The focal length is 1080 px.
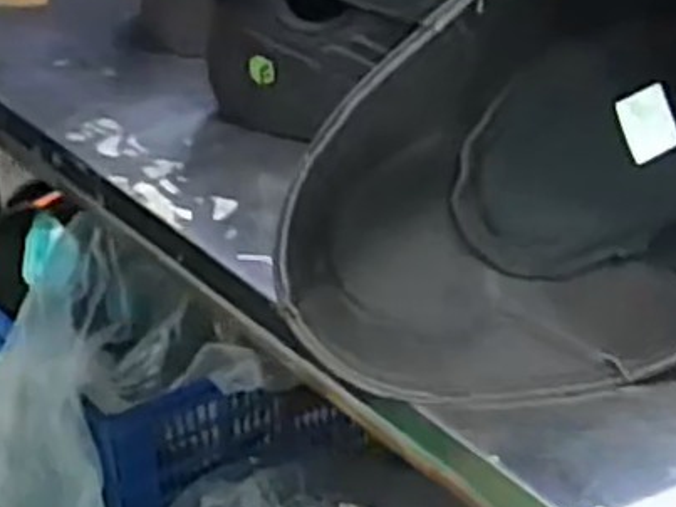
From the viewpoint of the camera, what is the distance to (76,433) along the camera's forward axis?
128.3 centimetres

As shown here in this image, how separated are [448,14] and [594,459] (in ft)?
0.63

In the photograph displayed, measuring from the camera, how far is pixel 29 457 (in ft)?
4.05

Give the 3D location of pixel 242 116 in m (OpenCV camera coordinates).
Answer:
(-0.057, -0.083, 0.694)

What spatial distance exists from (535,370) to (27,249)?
113.6 centimetres

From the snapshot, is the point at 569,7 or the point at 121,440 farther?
the point at 121,440

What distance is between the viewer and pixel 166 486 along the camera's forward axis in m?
1.38

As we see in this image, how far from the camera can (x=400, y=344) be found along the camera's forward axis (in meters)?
0.47

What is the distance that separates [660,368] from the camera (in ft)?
1.56

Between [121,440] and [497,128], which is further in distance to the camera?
[121,440]

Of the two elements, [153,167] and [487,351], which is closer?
[487,351]

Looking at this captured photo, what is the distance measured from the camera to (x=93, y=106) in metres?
0.74

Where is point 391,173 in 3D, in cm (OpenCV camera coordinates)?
(2.4, -3.4, 47.3)

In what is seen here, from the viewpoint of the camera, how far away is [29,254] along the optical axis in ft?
4.89

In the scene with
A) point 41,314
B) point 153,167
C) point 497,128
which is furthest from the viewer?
point 41,314

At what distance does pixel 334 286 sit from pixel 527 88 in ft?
0.43

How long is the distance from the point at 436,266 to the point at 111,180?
0.23m

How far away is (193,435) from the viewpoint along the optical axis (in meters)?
1.38

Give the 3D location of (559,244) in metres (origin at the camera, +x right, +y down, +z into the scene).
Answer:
(0.107, -0.005, 0.516)

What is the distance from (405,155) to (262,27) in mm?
238

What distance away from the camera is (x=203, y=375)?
134.9cm

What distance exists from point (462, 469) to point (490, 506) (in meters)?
0.02

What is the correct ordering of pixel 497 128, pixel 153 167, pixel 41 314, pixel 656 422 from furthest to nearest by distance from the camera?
1. pixel 41 314
2. pixel 153 167
3. pixel 497 128
4. pixel 656 422
